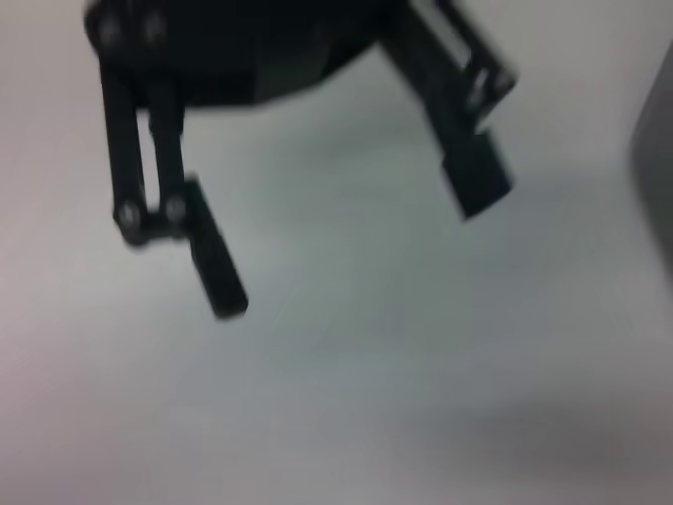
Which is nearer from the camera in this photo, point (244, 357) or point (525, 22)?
point (244, 357)

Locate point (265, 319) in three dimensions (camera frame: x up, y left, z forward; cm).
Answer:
(-2.9, 3.6, 29.4)

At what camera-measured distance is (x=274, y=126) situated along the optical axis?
0.347 meters

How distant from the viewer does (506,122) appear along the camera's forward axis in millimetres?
338

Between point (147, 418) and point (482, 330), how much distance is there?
151 mm

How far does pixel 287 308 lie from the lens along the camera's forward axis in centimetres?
29.6

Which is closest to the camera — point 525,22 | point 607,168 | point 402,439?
point 402,439

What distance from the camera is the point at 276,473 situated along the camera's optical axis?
0.262 metres

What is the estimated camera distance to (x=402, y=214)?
12.43 inches

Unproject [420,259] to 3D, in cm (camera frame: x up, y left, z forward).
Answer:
(-0.1, -3.7, 30.3)

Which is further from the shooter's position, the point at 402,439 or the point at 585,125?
the point at 585,125

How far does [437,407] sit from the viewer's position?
27.0 cm

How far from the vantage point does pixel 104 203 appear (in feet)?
1.084

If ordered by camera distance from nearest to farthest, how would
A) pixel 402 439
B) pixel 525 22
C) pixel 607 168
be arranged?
pixel 402 439
pixel 607 168
pixel 525 22

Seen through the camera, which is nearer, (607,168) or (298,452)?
(298,452)

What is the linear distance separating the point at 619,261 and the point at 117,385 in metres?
0.234

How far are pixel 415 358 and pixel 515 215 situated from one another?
8.9 centimetres

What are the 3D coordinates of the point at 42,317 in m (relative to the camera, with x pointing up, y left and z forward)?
(-0.028, 0.141, 0.303)

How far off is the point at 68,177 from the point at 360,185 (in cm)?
15.4

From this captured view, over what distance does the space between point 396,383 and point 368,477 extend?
0.040 metres

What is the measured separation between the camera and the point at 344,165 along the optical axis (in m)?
0.332

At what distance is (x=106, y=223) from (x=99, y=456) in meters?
0.116

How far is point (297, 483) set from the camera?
25.9cm
